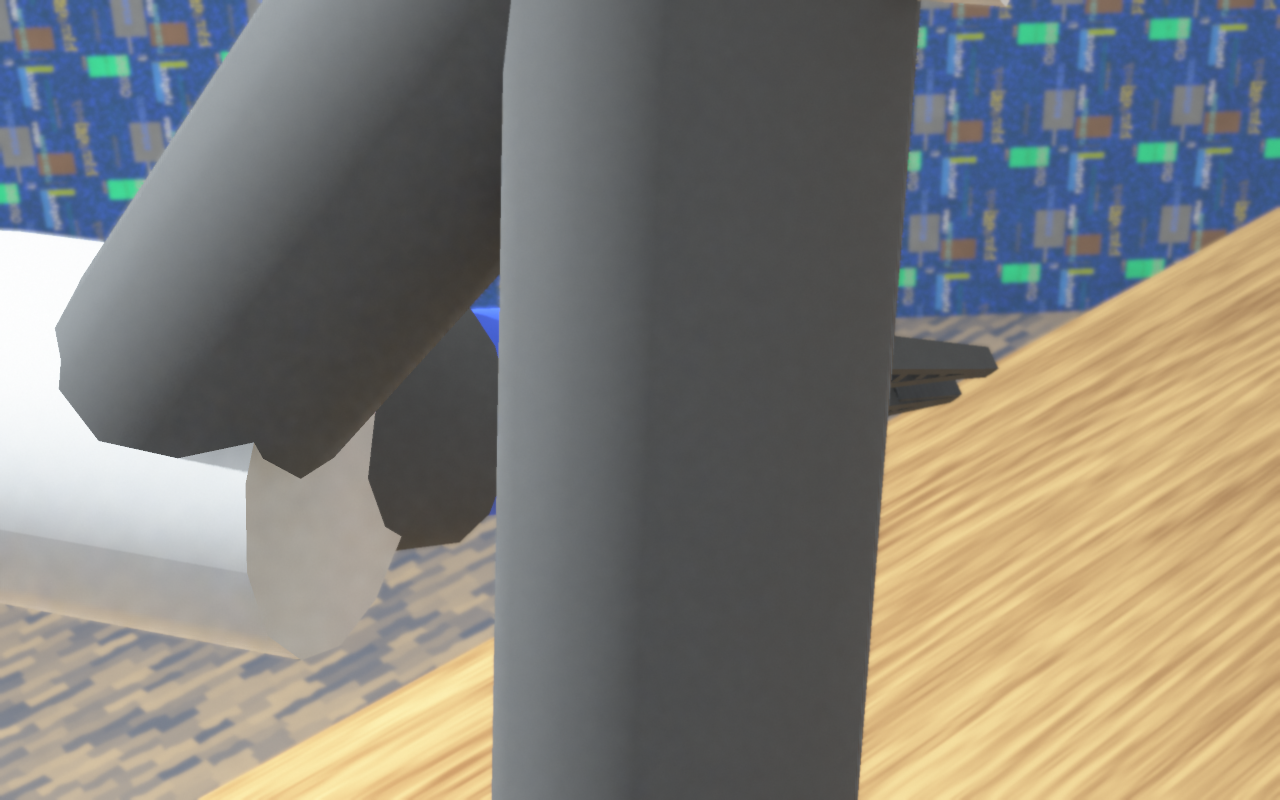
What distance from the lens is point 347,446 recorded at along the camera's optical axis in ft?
1.354

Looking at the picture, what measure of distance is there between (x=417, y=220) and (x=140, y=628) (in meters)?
0.134

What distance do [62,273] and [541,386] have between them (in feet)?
0.491

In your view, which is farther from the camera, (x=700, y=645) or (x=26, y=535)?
(x=26, y=535)

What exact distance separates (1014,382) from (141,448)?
835mm

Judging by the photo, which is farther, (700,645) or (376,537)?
(376,537)

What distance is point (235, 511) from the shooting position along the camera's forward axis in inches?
14.78

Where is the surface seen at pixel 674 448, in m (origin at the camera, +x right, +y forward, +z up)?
(0.005, 0.286, -0.007)

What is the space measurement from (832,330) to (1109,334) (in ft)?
3.125

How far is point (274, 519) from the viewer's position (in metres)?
0.386

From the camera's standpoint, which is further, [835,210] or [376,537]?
[376,537]

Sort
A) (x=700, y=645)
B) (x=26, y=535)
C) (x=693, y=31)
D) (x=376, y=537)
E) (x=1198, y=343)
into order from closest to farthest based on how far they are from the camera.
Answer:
(x=693, y=31)
(x=700, y=645)
(x=26, y=535)
(x=376, y=537)
(x=1198, y=343)

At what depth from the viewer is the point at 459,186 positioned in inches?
12.57

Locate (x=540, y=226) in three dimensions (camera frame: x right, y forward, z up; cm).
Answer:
(-1.4, 28.8, 2.5)

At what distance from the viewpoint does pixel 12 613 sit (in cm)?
253.2

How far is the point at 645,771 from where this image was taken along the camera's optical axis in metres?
0.302

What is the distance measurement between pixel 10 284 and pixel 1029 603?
2.144ft

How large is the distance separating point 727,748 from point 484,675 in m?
0.636

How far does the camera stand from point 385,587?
8.403ft

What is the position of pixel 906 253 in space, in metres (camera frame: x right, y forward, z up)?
(0.409, 3.127, 0.225)

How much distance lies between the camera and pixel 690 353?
11.09 inches

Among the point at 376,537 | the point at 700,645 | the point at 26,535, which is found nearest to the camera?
the point at 700,645

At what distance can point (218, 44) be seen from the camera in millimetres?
2933
